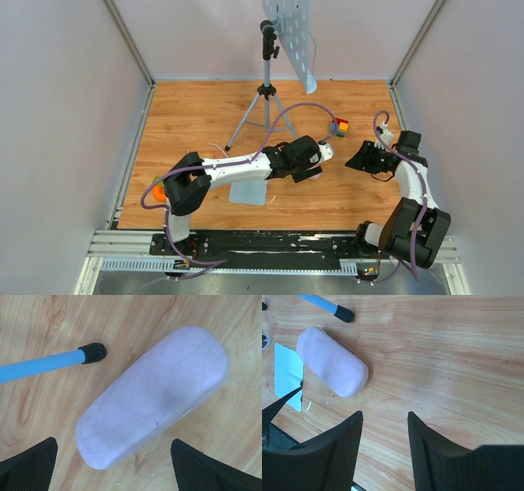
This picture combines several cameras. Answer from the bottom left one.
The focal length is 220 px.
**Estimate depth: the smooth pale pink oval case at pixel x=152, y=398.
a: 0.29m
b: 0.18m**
b

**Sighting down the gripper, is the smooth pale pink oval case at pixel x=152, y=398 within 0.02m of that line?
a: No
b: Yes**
a

